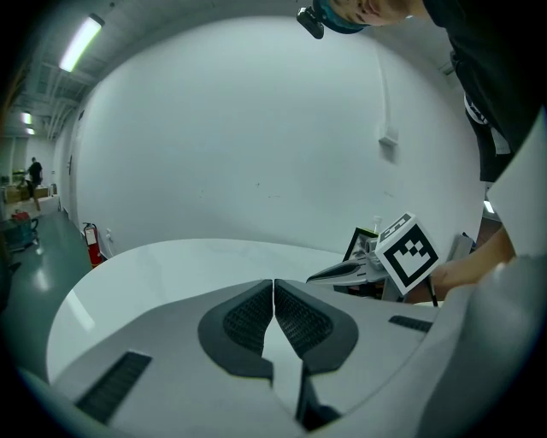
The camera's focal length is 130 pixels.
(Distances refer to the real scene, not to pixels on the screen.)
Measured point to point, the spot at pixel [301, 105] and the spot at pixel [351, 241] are 57 cm apart.
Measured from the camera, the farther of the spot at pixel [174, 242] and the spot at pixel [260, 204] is the spot at pixel [260, 204].
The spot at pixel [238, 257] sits 37 cm from the camera.
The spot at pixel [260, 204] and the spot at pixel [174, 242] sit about 34 cm from each other.
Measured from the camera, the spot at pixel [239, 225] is 55 cm away.
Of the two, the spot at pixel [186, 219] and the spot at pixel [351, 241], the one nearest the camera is the spot at pixel [351, 241].
